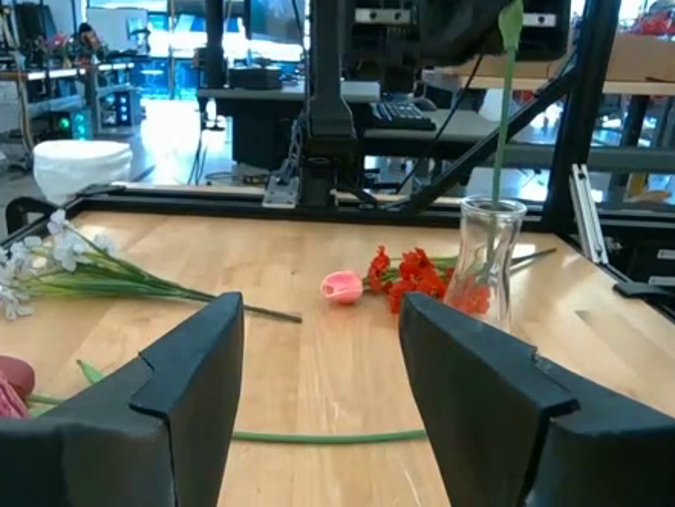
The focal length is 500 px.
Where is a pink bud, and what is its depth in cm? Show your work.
Location: (340, 287)
Endpoints: (320, 287), (363, 287)
Size in the image = 363 - 320 = 43 px
Real size ≈ 4.4 cm
Depth = focal length · real size / size in the image = 500 · 4.4 / 43 = 51.2 cm
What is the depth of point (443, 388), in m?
0.086
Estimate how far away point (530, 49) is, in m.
0.410
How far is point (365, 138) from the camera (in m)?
1.224
